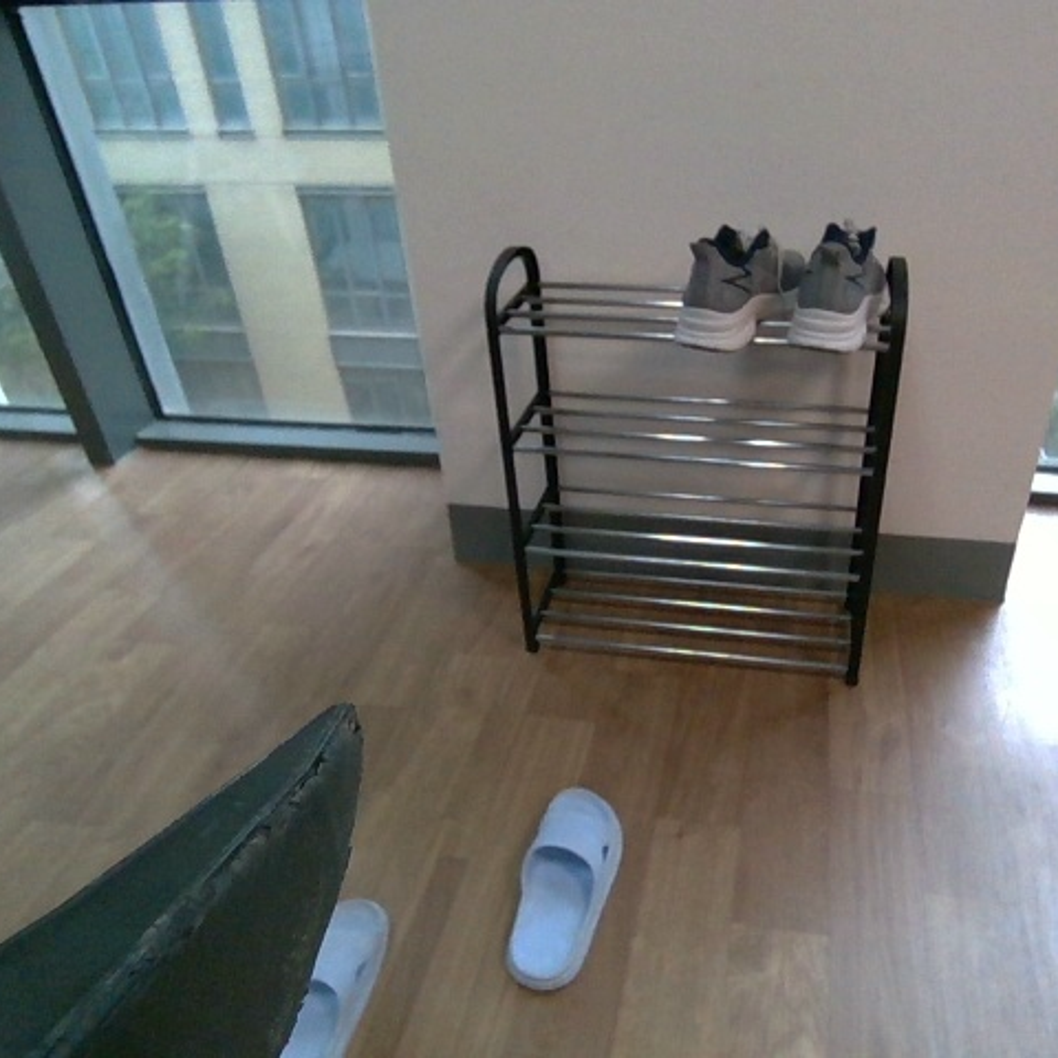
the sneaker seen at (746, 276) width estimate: 11.3 centimetres
